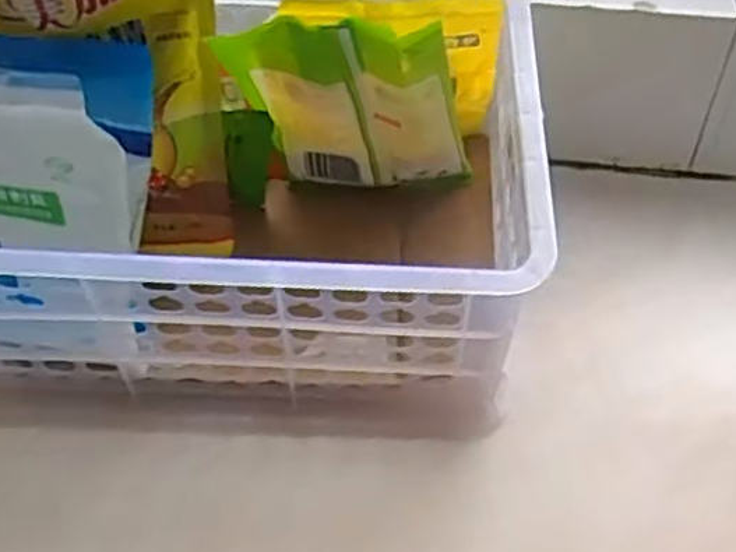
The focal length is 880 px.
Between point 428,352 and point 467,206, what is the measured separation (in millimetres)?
150

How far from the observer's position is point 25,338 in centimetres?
48.9

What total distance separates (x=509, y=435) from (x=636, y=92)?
0.26 meters

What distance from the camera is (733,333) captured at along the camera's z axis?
55.6 cm

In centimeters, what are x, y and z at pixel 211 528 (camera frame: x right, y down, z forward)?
(-8.6, 14.0, 49.0)

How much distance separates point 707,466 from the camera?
1.661 ft

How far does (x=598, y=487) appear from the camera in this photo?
0.50m

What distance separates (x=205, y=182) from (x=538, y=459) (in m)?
0.26

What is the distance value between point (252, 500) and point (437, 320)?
0.15 metres

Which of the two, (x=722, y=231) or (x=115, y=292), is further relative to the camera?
(x=722, y=231)

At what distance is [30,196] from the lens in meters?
0.48

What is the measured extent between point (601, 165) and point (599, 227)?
0.198ft

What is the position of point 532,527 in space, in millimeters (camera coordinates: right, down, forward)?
(93, 141, 486)

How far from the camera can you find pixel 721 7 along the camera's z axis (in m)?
0.56

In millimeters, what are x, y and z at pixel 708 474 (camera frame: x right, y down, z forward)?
(201, 117, 503)

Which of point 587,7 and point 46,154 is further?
point 587,7

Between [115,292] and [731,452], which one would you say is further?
[731,452]

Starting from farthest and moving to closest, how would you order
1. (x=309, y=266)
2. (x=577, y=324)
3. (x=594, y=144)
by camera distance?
(x=594, y=144) > (x=577, y=324) > (x=309, y=266)

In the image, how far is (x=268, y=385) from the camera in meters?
0.52

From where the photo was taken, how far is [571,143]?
2.127 ft

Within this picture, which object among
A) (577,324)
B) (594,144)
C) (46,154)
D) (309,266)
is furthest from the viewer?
(594,144)

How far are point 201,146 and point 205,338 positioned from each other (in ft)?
0.41

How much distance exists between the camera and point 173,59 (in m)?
0.52
